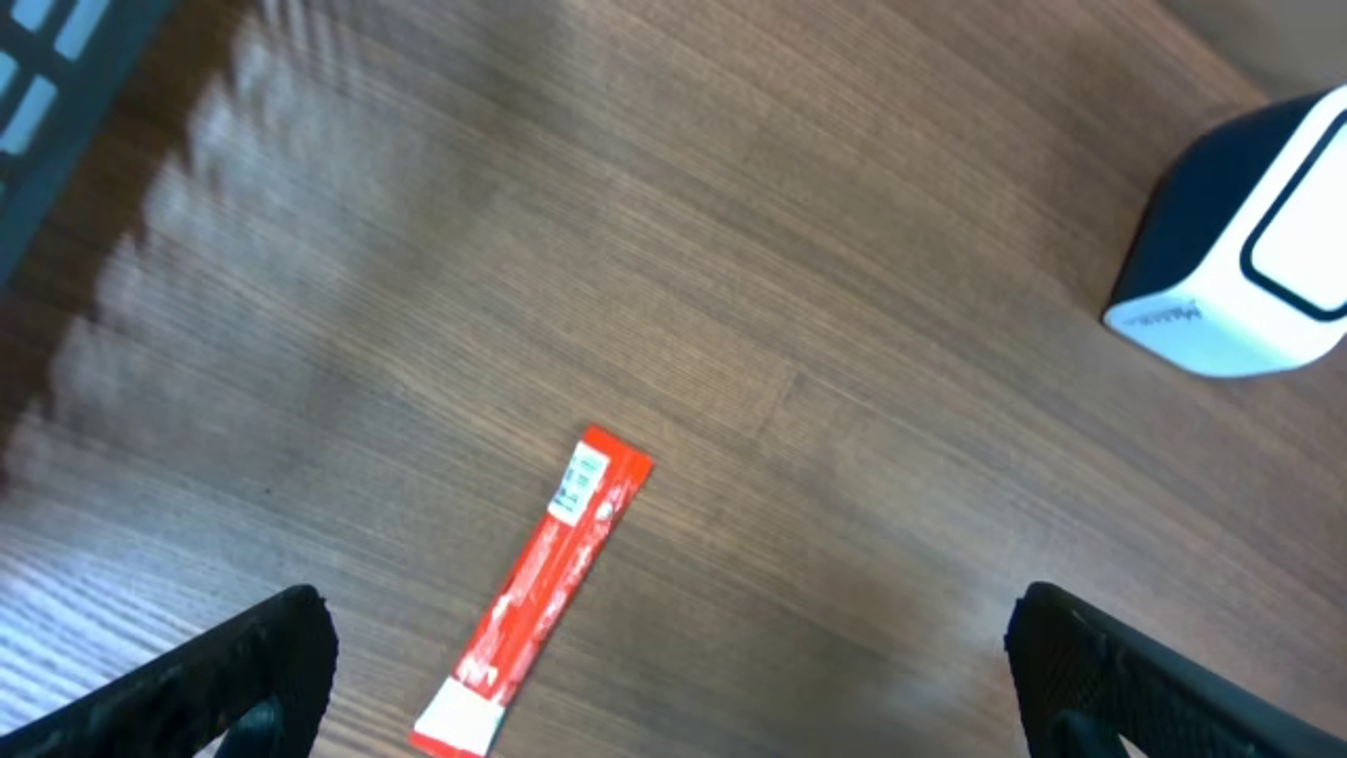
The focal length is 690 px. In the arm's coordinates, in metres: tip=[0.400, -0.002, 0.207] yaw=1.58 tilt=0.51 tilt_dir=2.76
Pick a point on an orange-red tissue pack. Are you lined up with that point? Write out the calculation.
Orange-red tissue pack: at (611, 466)
Spot straight below the gripper: (568, 460)
Gap right in the picture ≈ 0.020 m
Gap up in the picture ≈ -0.002 m
Picture right, in the arm's axes = (cos(yaw), sin(yaw)) = (cos(1.58), sin(1.58)) = (-0.009, 1.000)
Picture up, in the arm's axes = (-sin(yaw), cos(yaw)) = (-1.000, -0.009)
Move = gap right × picture right + gap up × picture up = 0.020 × (-0.009, 1.000) + (-0.002) × (-1.000, -0.009) = (0.002, 0.020) m
Target = tip + move = (0.400, -0.002) + (0.002, 0.020) = (0.402, 0.018) m
Distance to move = √(0.002² + 0.020²) = 0.02010 m
Lined up (within 0.02 m)? 0.02010 ≥ 0.02, so no
